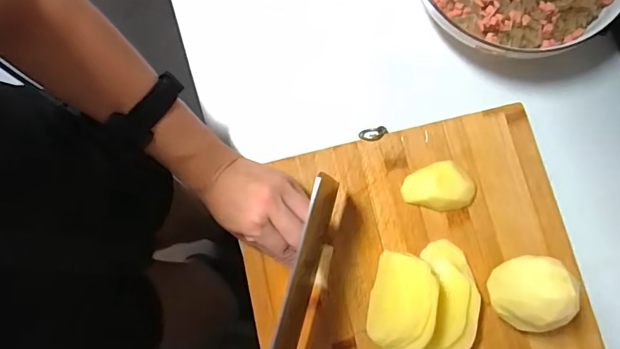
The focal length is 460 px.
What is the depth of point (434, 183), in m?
0.427
